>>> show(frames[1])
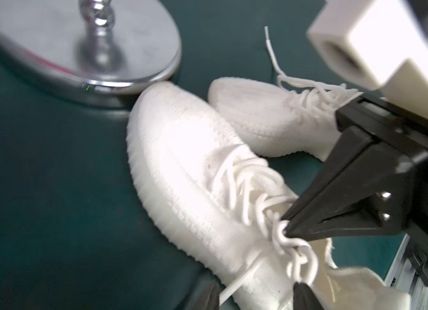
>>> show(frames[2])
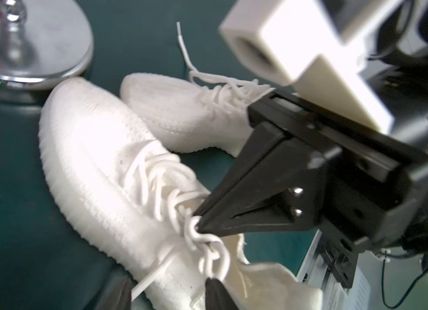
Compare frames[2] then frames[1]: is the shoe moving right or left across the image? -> right
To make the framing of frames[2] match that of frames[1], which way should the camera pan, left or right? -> left
